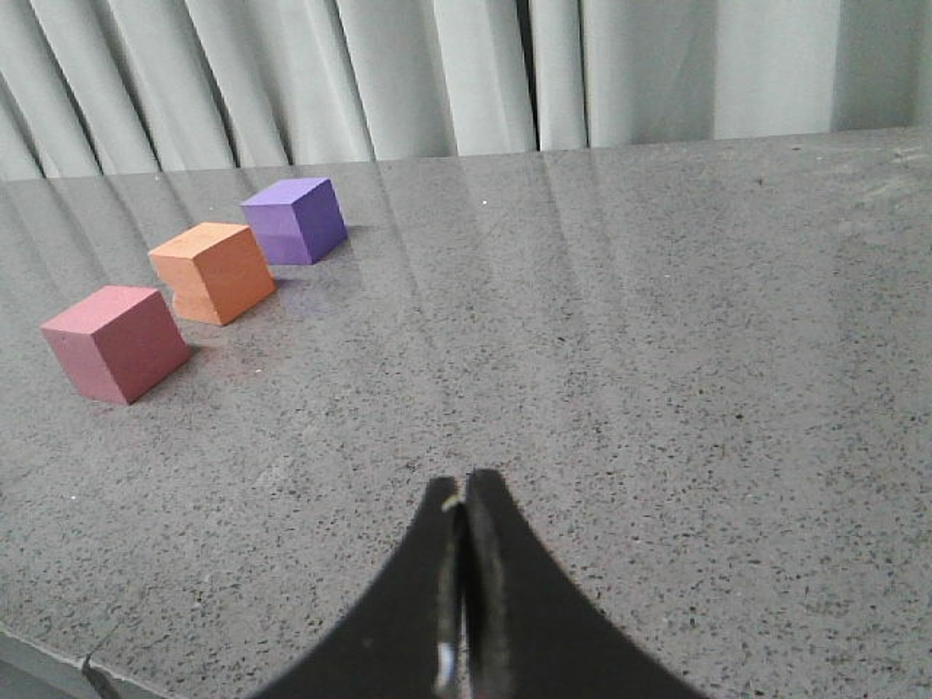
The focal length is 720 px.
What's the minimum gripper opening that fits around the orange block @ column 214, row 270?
It measures about 7.6 cm.
